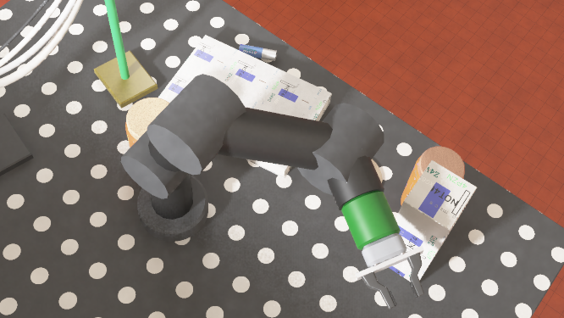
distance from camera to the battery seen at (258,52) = 1293 millimeters.
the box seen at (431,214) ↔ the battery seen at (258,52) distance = 484 millimeters.
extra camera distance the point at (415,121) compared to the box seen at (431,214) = 1028 millimeters.
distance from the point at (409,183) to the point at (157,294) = 404 millimeters.
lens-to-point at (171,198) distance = 1050 millimeters.
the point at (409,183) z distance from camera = 1120 millimeters.
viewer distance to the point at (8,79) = 1079 millimeters.
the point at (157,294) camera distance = 1089 millimeters.
